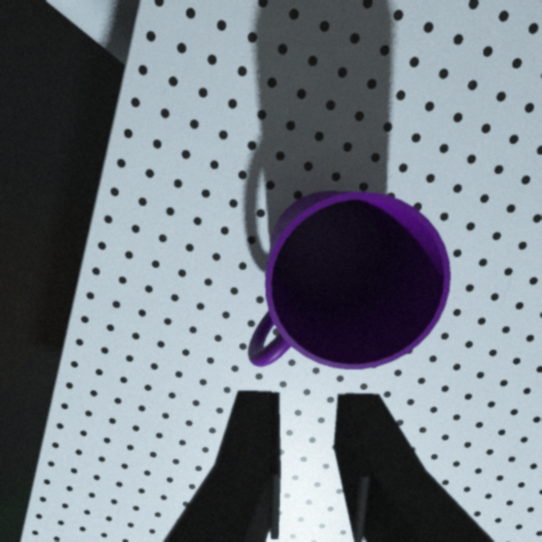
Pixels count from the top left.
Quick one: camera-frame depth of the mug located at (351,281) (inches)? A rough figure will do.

Approximately 10 inches.

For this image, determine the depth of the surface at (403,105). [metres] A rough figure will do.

Looks like 0.23 metres.

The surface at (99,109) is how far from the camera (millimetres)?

Roughly 1016 millimetres.

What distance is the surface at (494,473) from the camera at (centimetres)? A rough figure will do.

30 centimetres, roughly.

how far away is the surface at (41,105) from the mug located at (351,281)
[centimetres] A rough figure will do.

Close to 119 centimetres.

